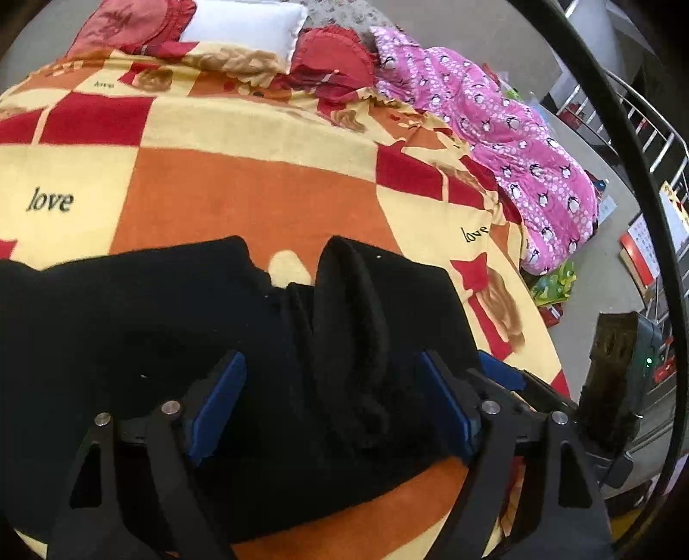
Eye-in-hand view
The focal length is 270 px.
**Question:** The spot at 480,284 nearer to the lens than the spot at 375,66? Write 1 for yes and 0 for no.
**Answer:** 1

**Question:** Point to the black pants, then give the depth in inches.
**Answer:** 142,340, 4 in

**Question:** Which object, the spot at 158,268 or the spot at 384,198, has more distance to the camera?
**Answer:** The spot at 384,198, it's more distant.

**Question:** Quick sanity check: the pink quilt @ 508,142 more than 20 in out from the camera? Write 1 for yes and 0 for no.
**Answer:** 1

